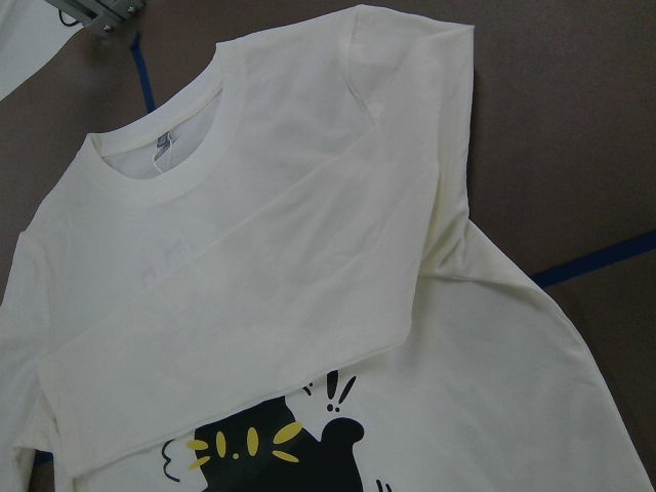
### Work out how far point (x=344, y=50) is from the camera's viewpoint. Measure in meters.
0.369m

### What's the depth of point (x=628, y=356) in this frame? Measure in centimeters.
26.7cm

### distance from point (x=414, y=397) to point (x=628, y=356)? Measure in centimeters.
12.8cm

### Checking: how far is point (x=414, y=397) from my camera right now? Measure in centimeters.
31.3cm

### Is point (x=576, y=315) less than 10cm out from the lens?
no

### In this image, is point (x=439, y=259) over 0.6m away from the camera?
no

